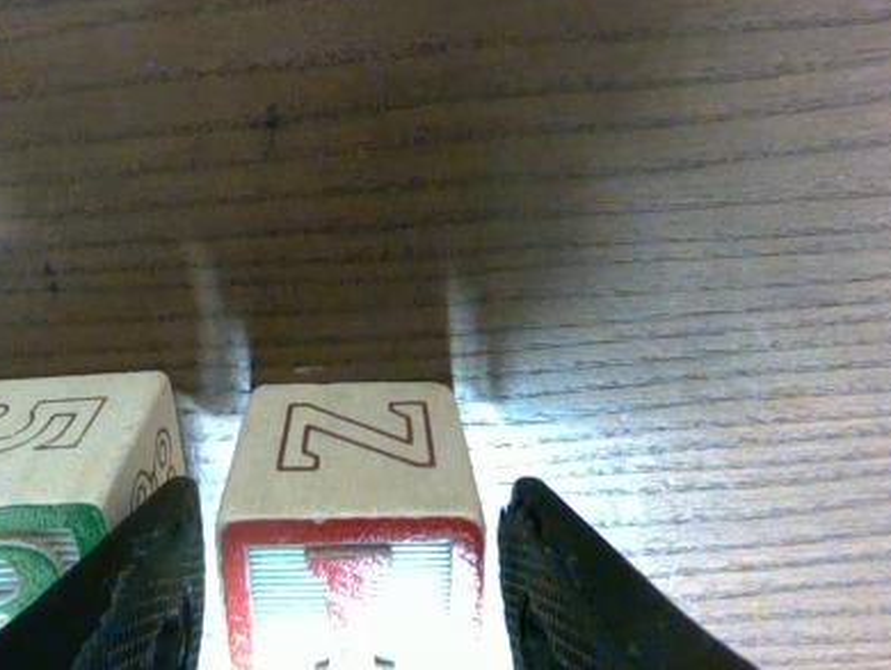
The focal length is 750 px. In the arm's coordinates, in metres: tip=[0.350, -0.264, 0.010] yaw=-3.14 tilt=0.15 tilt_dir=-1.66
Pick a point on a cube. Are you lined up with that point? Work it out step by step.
Cube: at (352, 508)
Going straight down, the gripper lands at: (338, 522)
Gap right in the picture ≈ 0.002 m
Gap up in the picture ≈ 0.011 m
Picture right, in the arm's axes = (cos(yaw), sin(yaw)) = (cos(-3.14), sin(-3.14)) = (-1.000, -0.002)
Picture up, in the arm's axes = (-sin(yaw), cos(yaw)) = (0.002, -1.000)
Move = gap right × picture right + gap up × picture up = 0.002 × (-1.000, -0.002) + 0.011 × (0.002, -1.000) = (-0.002, -0.011) m
Goal = tip + move = (0.350, -0.264) + (-0.002, -0.011) = (0.348, -0.275) m
Distance to move = √((-0.002)² + (-0.011)²) = 0.011 m
Lined up (within 0.02 m)? 0.011 < 0.02, so yes
